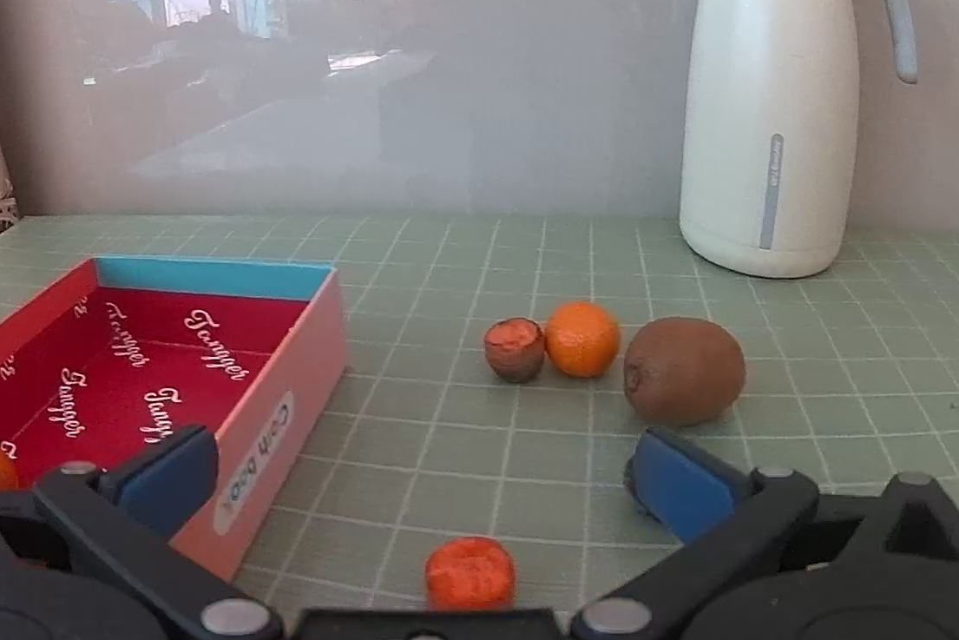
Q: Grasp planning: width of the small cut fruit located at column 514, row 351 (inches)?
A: Just about 1.2in.
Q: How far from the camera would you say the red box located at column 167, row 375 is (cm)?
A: Its depth is about 34.5cm.
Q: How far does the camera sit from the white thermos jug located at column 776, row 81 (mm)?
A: Roughly 355mm from the viewpoint.
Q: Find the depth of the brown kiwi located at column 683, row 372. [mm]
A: I'd estimate 265mm.
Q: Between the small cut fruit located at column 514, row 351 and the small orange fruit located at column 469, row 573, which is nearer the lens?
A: The small orange fruit, by the look of it.
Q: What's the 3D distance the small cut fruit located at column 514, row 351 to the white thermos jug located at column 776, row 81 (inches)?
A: Estimated: 9.6in.
